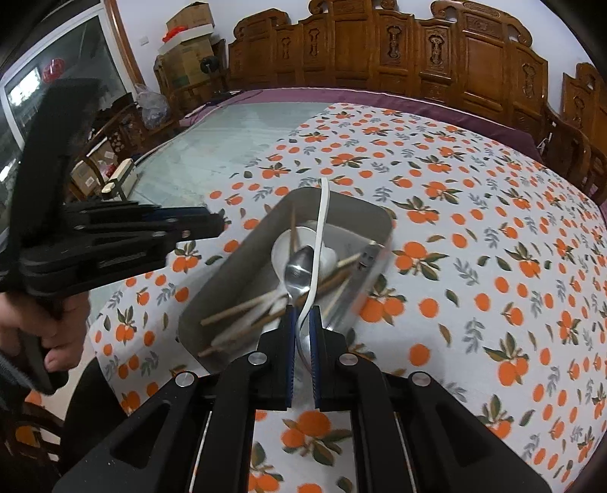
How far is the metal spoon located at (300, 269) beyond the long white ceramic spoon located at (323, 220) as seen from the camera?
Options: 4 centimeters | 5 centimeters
4 centimeters
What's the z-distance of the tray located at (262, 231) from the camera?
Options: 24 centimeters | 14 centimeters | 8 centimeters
24 centimeters
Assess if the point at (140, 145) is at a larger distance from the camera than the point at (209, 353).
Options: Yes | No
Yes
